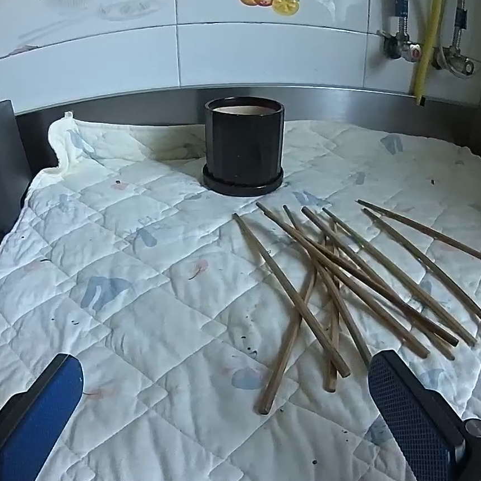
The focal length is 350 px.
The black cylindrical holder at x=243, y=145 — how wide is it in reality (inches)?
Answer: Around 3.9 in, I'd say.
As seen in the photo, which lies farther from the camera: the black cylindrical holder at x=243, y=145 or the white quilted cloth at x=123, y=302?
Answer: the black cylindrical holder
